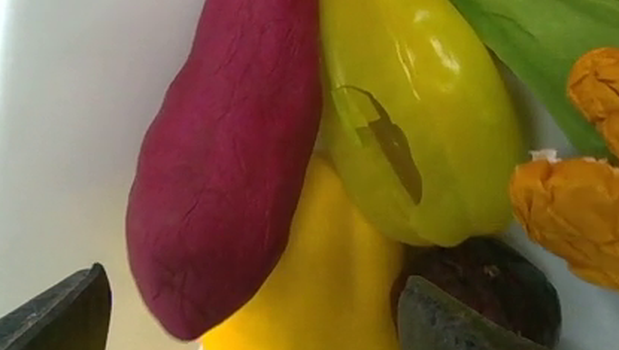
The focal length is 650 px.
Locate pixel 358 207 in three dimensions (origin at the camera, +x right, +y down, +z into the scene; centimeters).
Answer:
(1.5, 1.1, 21.1)

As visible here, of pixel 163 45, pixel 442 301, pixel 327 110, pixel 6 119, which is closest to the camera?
pixel 442 301

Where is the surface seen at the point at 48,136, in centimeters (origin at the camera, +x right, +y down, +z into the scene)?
(-6.9, -1.0, 16.5)

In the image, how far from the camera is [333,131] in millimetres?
199

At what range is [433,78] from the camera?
0.602 ft

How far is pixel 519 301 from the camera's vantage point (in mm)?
192

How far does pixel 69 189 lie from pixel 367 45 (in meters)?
0.094

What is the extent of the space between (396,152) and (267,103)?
4.4 centimetres

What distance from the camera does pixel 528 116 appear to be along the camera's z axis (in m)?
0.190

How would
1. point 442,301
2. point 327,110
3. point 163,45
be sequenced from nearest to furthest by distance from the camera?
point 442,301 < point 163,45 < point 327,110

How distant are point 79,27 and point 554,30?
116 millimetres

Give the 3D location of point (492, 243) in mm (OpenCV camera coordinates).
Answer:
(57, 22, 206)

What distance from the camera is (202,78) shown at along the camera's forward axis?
172 millimetres

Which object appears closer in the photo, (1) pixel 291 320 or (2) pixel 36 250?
(2) pixel 36 250

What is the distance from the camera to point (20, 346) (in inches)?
3.79

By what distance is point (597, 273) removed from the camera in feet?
0.471

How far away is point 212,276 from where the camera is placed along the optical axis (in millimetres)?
169

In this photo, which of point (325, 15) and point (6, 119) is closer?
point (6, 119)

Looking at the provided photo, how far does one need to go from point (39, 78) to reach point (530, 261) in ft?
0.500

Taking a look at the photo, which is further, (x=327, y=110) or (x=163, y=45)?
(x=327, y=110)

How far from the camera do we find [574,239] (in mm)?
142

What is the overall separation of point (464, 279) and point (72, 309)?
0.118m

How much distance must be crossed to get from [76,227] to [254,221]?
5.7 centimetres
